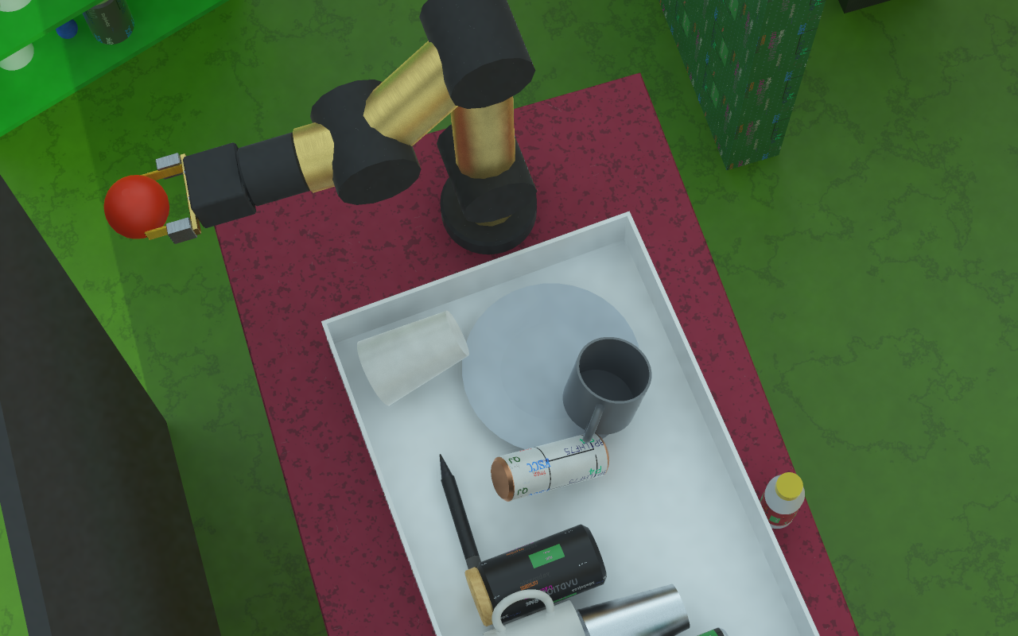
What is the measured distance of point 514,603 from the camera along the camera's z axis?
194.1cm

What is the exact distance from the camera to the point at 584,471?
78.59 inches

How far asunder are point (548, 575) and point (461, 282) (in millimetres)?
383

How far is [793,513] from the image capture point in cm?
197.8

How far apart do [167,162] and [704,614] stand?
2.631 ft

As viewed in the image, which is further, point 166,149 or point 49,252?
point 166,149

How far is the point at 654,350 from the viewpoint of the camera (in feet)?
6.93

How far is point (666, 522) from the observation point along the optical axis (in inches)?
80.16

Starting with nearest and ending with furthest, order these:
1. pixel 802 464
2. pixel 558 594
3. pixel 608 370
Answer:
pixel 558 594 < pixel 608 370 < pixel 802 464

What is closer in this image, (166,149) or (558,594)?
(558,594)

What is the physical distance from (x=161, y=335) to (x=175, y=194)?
10.68 inches

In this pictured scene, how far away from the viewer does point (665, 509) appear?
2042 mm

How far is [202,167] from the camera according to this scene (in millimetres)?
1840

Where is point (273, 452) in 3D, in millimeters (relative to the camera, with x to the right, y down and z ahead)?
(-399, 229, 2904)

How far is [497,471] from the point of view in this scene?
1.98 m

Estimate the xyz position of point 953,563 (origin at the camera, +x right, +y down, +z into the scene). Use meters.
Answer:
(0.733, 0.405, 2.823)

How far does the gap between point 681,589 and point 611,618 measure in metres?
0.12
